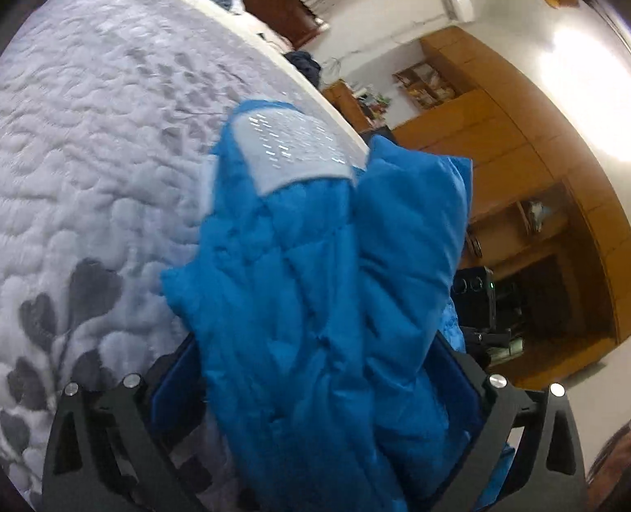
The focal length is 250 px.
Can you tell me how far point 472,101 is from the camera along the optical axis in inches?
62.82

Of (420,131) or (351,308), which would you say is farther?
(420,131)

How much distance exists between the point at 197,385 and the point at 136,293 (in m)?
0.048

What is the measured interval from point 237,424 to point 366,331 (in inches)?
2.48

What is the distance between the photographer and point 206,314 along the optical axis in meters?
0.082

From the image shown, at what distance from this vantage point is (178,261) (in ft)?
0.377

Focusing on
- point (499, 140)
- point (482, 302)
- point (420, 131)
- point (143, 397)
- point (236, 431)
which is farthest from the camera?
point (420, 131)

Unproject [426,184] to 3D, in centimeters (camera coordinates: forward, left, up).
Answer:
(6.7, -3.3, 2.1)

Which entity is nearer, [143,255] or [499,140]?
[143,255]

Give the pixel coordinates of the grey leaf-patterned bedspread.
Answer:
[87, 175]

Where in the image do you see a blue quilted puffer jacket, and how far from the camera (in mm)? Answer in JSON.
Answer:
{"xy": [333, 318], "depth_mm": 69}

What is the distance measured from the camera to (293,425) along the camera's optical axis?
2.79 inches

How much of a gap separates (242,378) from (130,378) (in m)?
0.040

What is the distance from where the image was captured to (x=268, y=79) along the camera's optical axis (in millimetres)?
328

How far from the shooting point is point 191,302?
0.284 feet

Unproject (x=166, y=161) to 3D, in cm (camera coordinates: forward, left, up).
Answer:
(12.8, 9.1, 5.8)

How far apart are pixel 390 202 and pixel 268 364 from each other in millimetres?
62

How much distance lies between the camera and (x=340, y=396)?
0.220 feet

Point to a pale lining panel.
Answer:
(296,151)

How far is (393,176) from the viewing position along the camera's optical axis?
0.231ft
